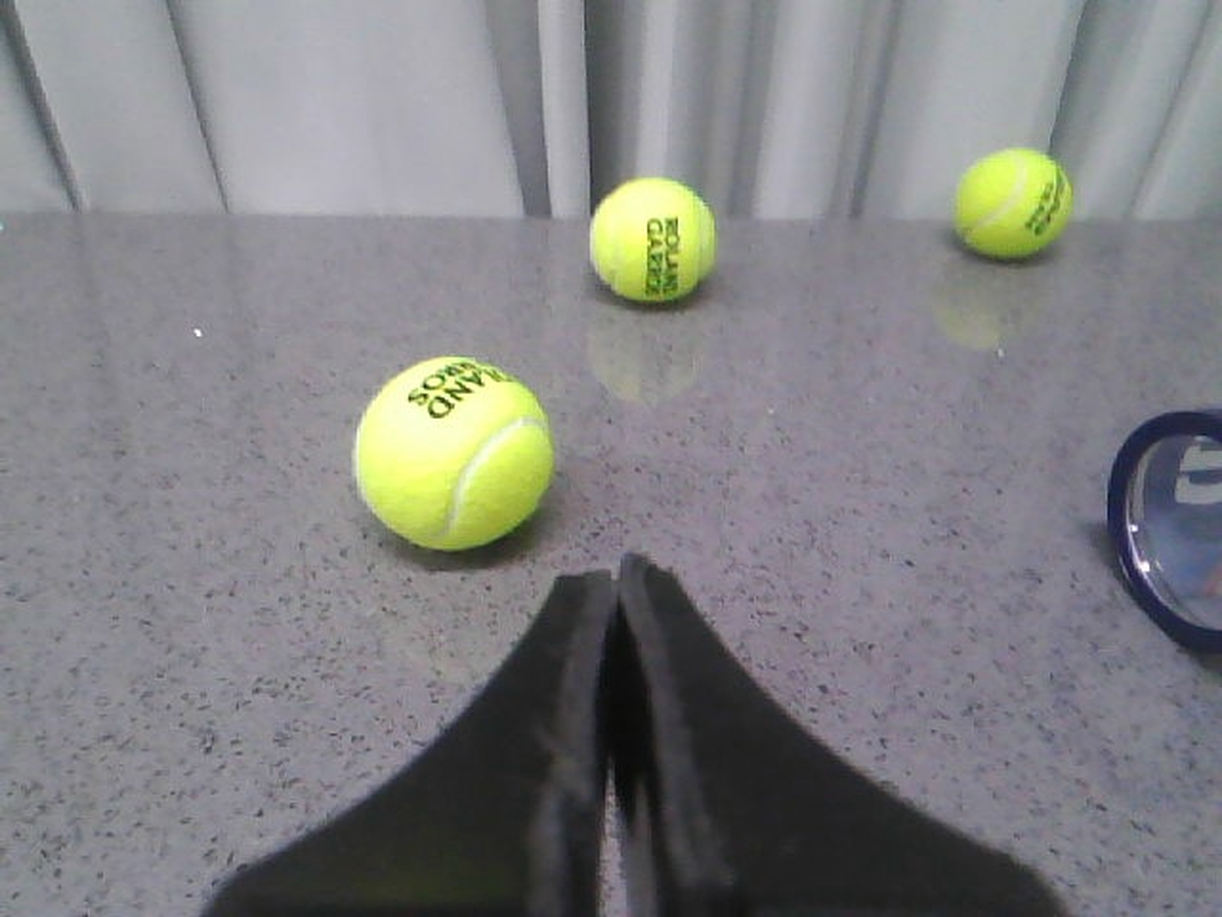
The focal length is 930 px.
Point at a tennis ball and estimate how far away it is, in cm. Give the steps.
Location: (451, 449)
Edge pixels: (365, 410), (541, 498)
Span in the image = √((541 - 365)² + (498 - 410)²) = 197 px
True span ≈ 6.7 cm
Distance from the camera = focal length · true span / span in the image = 930 · 6.7 / 197 = 31.6 cm
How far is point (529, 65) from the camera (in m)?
0.593
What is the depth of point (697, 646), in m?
0.097
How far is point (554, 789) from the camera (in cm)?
7.1
